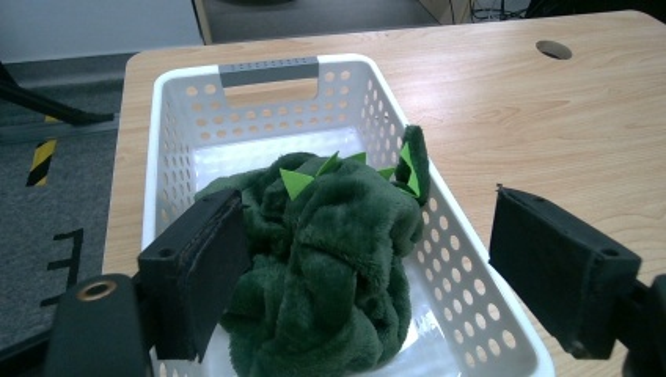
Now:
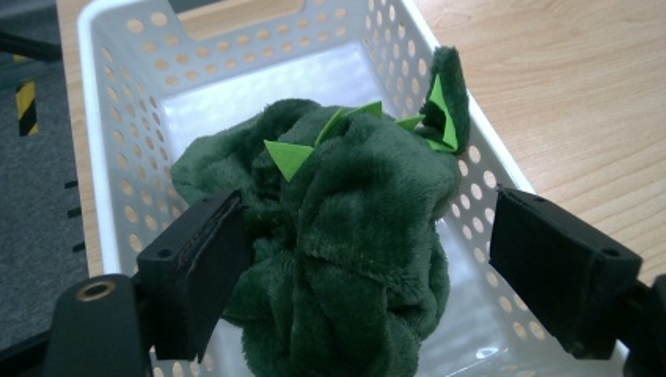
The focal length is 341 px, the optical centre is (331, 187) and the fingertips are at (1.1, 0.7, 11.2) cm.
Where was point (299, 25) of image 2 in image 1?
[311, 109]
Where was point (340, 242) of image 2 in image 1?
[327, 233]
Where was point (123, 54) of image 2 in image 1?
[177, 110]
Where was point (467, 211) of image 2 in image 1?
[428, 255]
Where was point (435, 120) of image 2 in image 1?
[404, 174]
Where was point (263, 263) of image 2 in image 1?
[260, 269]
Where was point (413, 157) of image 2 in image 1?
[384, 186]
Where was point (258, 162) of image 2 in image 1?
[270, 188]
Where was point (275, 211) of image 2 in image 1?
[277, 229]
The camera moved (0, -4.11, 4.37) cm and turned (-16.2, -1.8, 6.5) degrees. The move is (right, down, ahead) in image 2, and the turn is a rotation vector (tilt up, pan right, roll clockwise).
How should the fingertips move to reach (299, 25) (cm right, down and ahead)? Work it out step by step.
In image 1: (311, 109)
Lens distortion: small
Without the rotation = (311, 109) rotated by (16.2, 1.8, -6.5) degrees = (305, 0)
Parallax in y = 0 - 25 = -25 px
Pixels from centre = 0 - 187 = -187 px
Depth = (focal length * move down - pixels from centre * move ahead) / parallax = (341 * (-4.11) - (-187) * 4.37) / (-25) = (-1401.51 - (-817.19)) / (-25) = -584.32 / (-25) = 23.4 cm
Right of the camera = (x - centre x) * depth / focal length = (299 - 331) * 23.4 / 341 = -2.2 cm
Down from the camera = (y - centre y) * depth / focal length = (25 - 187) * 23.4 / 341 = -11.1 cm
From the fingertips = (right, down, depth) - fingertips = (-2.2, -11.1, 23.4) - (1.1, 0.7, 11.2) = (-3.3, -11.8, 12.2) cm
Between the fingers? no
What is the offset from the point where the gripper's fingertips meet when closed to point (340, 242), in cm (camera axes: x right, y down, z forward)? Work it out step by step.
In image 1: (327, 233)
Lens distortion: small
Without the rotation = (327, 233) rotated by (16.2, 1.8, -6.5) degrees = (338, 136)
Parallax in y = 136 - 242 = -106 px
Pixels from centre = 136 - 187 = -51 px
Depth = (focal length * move down - pixels from centre * move ahead) / parallax = (341 * (-4.11) - (-51) * 4.37) / (-106) = (-1401.51 - (-222.87)) / (-106) = -1178.64 / (-106) = 11.1 cm
Right of the camera = (x - centre x) * depth / focal length = (340 - 331) * 11.1 / 341 = 0.3 cm
Down from the camera = (y - centre y) * depth / focal length = (242 - 187) * 11.1 / 341 = 1.8 cm
From the fingertips = (right, down, depth) - fingertips = (0.3, 1.8, 11.1) - (1.1, 0.7, 11.2) = (-0.8, 1.1, -0.1) cm
Between the fingers? maybe
